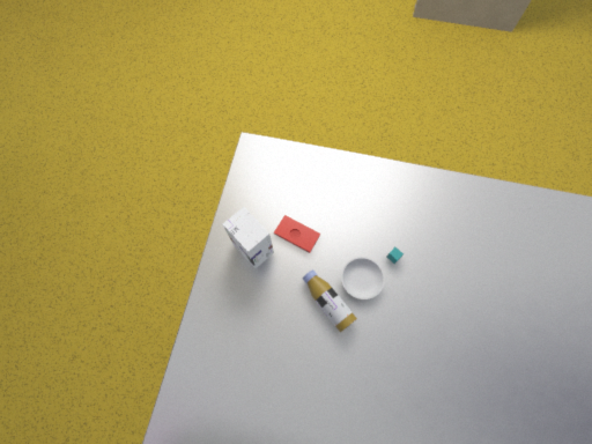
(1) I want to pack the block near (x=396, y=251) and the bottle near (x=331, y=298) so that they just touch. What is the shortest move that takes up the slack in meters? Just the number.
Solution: 0.137
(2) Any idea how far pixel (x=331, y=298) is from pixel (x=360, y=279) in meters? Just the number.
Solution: 0.089
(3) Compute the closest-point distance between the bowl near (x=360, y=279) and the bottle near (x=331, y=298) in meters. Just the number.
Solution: 0.019
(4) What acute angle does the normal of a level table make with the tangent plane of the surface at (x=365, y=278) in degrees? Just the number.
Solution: 89
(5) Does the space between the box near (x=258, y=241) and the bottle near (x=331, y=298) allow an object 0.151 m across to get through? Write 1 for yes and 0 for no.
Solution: 0
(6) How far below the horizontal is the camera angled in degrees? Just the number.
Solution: 69
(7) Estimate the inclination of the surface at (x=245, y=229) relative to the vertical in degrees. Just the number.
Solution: 90
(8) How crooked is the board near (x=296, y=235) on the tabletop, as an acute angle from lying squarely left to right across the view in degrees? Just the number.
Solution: 30
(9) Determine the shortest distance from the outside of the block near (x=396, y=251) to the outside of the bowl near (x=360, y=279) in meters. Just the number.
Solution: 0.030
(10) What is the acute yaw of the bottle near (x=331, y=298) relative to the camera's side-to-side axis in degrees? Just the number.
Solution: 52
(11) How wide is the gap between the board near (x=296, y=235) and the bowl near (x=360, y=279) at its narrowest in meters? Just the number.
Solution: 0.078
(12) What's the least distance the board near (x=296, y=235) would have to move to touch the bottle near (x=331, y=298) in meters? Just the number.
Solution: 0.043
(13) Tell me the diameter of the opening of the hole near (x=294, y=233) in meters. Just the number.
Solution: 0.024
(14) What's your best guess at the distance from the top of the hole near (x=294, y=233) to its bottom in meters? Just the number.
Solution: 0.008
